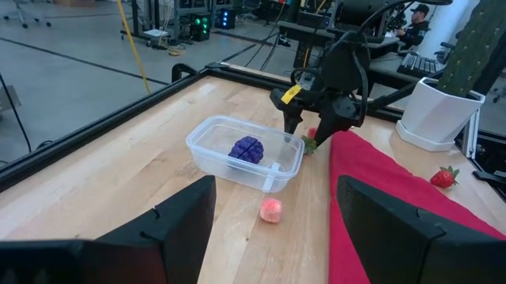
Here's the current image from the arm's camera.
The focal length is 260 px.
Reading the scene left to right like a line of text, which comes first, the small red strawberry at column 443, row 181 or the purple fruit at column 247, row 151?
The purple fruit
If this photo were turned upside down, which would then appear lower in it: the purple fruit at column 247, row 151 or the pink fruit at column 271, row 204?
The purple fruit
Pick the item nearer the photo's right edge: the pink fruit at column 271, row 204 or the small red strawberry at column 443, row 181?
The small red strawberry
